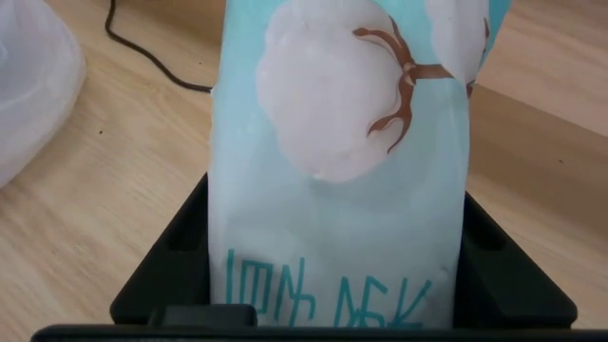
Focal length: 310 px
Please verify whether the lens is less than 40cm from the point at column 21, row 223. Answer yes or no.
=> yes
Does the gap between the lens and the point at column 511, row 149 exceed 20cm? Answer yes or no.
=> yes
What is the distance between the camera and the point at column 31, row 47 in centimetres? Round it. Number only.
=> 22
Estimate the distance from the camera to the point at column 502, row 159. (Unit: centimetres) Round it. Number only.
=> 31
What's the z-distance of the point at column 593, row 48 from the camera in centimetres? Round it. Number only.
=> 28
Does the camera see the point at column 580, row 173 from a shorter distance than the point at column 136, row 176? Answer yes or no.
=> no
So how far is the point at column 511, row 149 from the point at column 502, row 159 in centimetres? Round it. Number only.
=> 2
